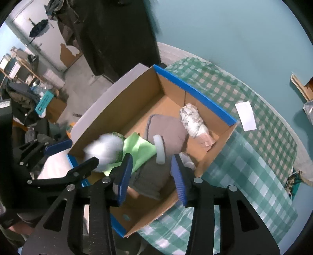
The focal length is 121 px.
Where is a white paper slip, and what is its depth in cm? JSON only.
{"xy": [245, 116], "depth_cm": 57.7}
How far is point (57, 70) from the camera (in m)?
1.733
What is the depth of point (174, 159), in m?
0.112
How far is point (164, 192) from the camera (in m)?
0.264
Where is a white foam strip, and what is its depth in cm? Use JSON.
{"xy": [159, 149], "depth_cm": 27.2}
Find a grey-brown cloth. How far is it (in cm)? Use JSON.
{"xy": [168, 127], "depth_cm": 29.7}
